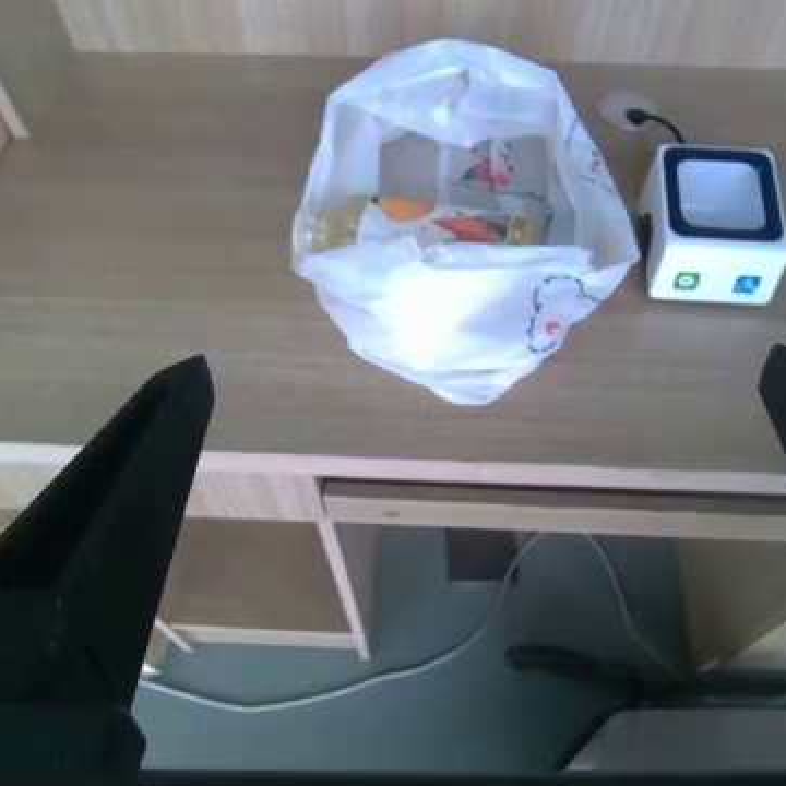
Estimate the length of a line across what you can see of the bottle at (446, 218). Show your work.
Physical size ≈ 15.7 cm
Edges: (310, 224), (522, 216)
Apparent size = √((522 - 310)² + (224 - 216)²) = 212 px
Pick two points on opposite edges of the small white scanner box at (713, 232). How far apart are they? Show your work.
Physical size ≈ 12.2 cm
Edges: (709, 300), (719, 148)
Apparent size = √((719 - 709)² + (300 - 148)²) = 152 px
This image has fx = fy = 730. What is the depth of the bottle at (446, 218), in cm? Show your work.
Depth = focal length × physical size / apparent size = 730 × 15.7 / 212 = 54.1 cm
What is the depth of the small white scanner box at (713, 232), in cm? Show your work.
Depth = focal length × physical size / apparent size = 730 × 12.2 / 152 = 58.6 cm
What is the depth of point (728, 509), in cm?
56.0
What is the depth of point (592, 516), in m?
0.586
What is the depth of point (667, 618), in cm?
112.6
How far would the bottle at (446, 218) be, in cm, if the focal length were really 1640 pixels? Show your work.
Depth = focal length × physical size / apparent size = 1640 × 15.7 / 212 = 121.5 cm
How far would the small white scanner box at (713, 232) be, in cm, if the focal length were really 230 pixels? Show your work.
Depth = focal length × physical size / apparent size = 230 × 12.2 / 152 = 18.5 cm
